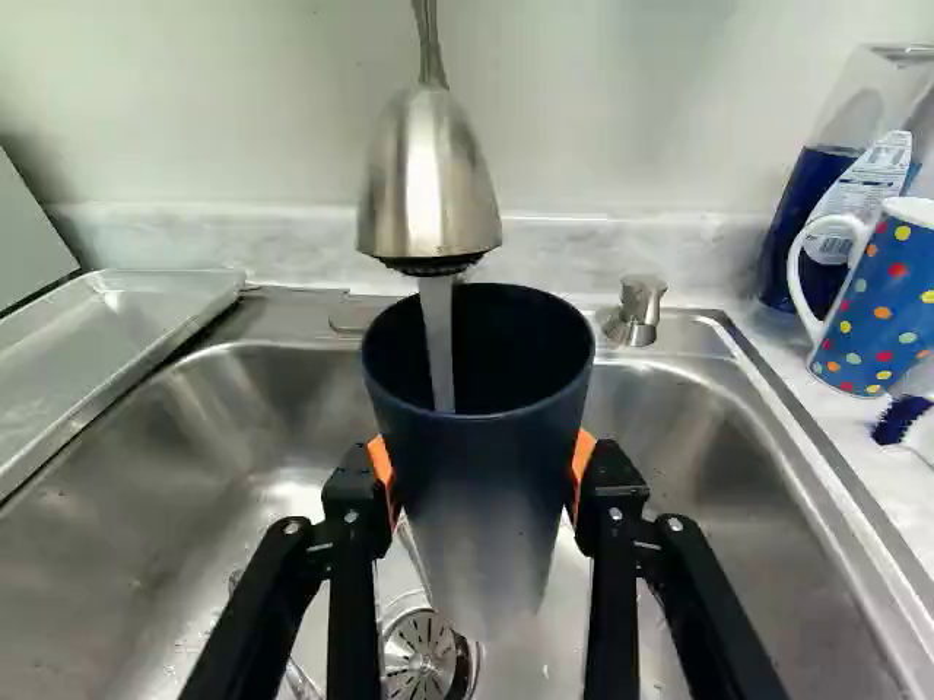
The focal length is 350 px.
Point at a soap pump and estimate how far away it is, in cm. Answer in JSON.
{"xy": [638, 311], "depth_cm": 33.1}
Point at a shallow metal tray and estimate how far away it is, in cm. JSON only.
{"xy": [110, 350], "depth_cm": 35.3}
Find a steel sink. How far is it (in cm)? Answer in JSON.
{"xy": [278, 425], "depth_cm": 40.7}
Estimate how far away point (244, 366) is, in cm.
36.6
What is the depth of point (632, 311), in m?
0.335
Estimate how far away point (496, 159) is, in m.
0.370
